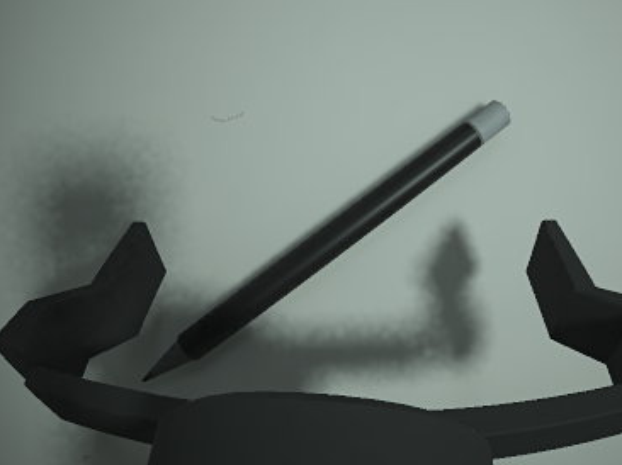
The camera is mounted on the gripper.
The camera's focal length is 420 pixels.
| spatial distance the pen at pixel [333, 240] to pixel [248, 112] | 5cm |
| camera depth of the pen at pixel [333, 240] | 12cm |
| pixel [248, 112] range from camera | 13cm |
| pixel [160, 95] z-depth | 12cm |
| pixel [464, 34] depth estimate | 12cm |
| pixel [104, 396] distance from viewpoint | 7cm |
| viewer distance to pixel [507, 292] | 13cm |
